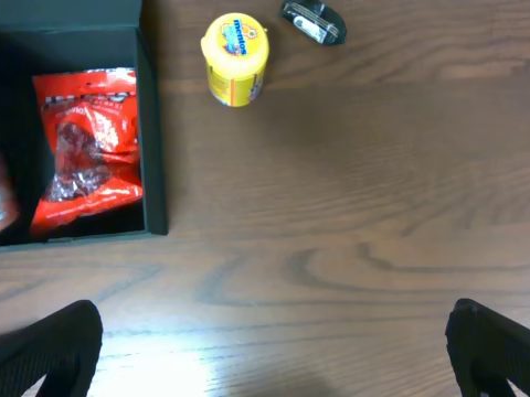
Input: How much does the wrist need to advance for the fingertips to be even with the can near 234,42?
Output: Around 258 mm
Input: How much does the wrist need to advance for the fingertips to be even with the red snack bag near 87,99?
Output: Around 266 mm
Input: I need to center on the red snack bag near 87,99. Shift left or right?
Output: Left
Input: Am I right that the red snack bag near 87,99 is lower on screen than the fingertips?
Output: No
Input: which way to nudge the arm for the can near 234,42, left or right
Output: Left
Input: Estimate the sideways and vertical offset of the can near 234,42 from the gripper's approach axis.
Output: Left 33 mm / up 65 mm
